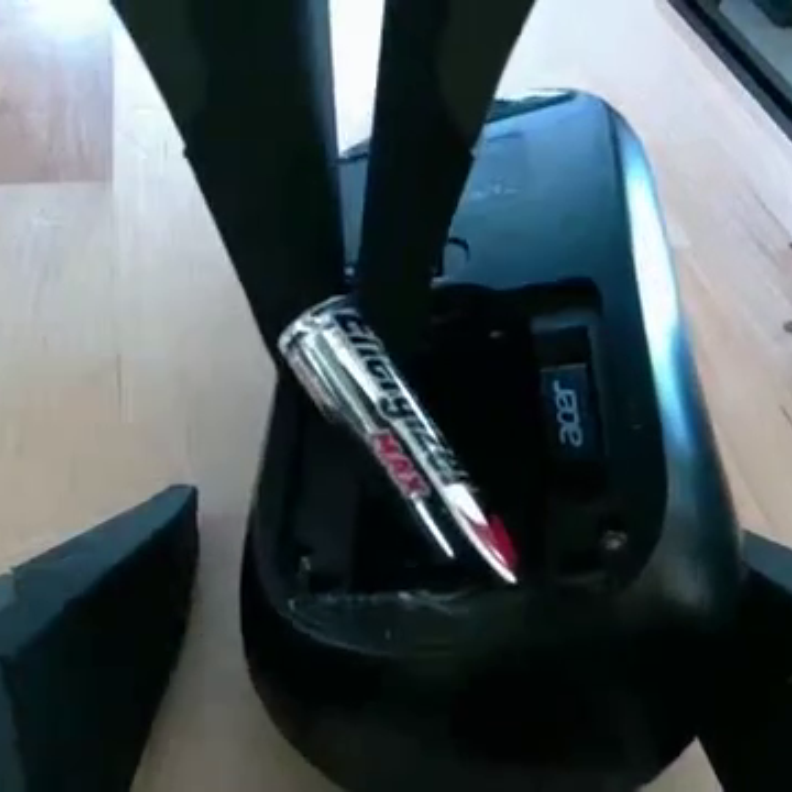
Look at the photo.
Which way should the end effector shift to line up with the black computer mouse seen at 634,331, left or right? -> Right.
